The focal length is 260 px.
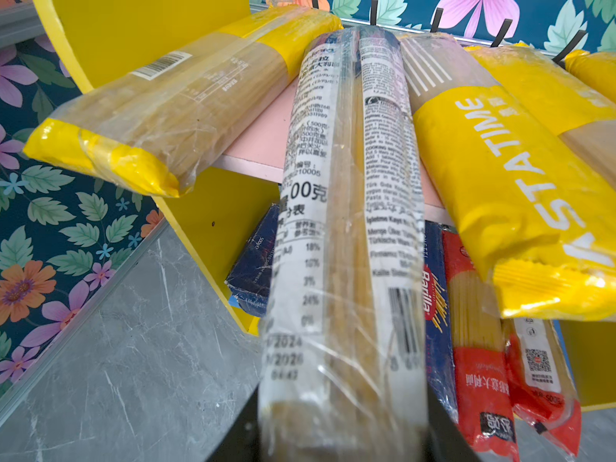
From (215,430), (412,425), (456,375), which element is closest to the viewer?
(412,425)

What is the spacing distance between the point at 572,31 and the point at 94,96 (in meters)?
0.49

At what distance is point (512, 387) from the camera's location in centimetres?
28.5

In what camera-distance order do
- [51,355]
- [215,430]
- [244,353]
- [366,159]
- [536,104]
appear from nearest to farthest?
1. [366,159]
2. [536,104]
3. [215,430]
4. [244,353]
5. [51,355]

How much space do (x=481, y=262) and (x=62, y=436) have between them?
2.043ft

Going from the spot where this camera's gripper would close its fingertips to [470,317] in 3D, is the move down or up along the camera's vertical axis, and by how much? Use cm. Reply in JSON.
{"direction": "down", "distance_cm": 6.4}

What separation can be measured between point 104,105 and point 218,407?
1.481 ft

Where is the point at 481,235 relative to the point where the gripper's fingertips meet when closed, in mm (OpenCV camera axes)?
(68, -45, 15)

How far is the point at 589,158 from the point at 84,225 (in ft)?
2.50

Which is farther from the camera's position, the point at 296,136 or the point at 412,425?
the point at 296,136

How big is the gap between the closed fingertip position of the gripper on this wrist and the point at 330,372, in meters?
0.04

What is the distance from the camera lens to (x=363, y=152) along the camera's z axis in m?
0.10

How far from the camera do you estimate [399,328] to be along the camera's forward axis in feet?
0.21

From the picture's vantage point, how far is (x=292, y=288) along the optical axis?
0.238 ft

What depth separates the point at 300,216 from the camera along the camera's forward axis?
8.6cm

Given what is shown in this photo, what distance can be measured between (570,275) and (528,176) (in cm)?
4.4

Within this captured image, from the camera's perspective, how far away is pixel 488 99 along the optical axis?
14.6 cm

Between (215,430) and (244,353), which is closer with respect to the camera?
(215,430)

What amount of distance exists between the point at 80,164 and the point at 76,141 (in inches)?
0.46

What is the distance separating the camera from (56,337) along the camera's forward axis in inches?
23.10

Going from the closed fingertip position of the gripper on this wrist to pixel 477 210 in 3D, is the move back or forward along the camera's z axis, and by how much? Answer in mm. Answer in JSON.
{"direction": "forward", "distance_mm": 18}

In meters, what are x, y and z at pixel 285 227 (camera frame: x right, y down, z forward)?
(-0.007, -0.001, 0.086)

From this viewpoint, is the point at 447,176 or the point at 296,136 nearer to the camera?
the point at 296,136

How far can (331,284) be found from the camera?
0.07 meters

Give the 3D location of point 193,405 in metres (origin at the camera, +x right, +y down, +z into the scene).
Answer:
(-0.182, 0.266, 0.458)

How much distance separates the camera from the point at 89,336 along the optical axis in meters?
0.53

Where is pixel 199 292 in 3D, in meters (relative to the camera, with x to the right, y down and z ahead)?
(-0.219, 0.118, 0.573)
